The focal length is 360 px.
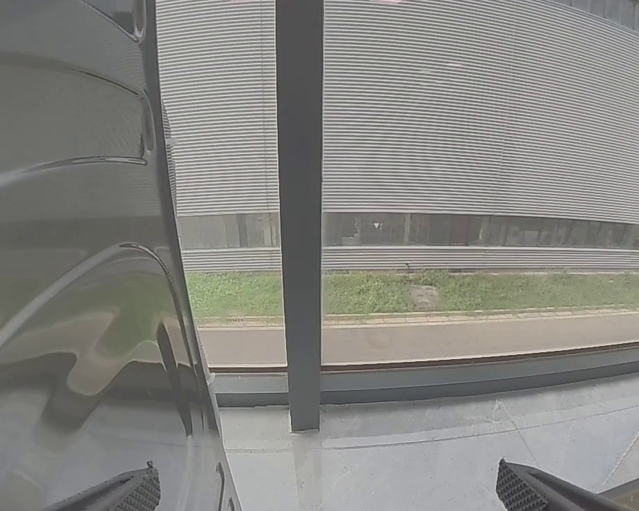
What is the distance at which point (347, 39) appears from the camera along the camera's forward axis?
1.998ft

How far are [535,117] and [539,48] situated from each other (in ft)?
0.471

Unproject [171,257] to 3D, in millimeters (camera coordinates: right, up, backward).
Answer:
(-119, -1, -279)

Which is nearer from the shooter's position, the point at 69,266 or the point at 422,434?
the point at 69,266

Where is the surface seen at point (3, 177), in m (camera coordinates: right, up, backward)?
(-0.114, 0.031, -0.105)

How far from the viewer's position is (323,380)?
32.98 inches

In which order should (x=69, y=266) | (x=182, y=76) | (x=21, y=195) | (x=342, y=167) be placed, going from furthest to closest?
(x=342, y=167) → (x=182, y=76) → (x=69, y=266) → (x=21, y=195)

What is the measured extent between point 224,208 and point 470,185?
50.8cm

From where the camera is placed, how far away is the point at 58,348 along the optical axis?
5.22 inches

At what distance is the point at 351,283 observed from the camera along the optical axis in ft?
2.622

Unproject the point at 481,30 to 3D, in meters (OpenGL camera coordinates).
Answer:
(0.310, 0.441, -0.605)

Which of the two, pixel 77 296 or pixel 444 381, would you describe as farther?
pixel 444 381

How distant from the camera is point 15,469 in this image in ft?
0.304

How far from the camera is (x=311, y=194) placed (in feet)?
1.811

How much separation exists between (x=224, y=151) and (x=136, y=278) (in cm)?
48.5

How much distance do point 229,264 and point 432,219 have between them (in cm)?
44.0

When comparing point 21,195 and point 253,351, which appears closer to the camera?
point 21,195

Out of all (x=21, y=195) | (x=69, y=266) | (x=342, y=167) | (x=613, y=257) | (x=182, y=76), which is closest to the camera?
(x=21, y=195)

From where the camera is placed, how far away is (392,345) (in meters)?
0.874

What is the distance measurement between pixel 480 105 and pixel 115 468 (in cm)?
78.4

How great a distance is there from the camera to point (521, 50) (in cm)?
61.8

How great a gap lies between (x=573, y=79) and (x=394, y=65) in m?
0.403

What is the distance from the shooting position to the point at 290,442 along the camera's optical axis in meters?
0.718
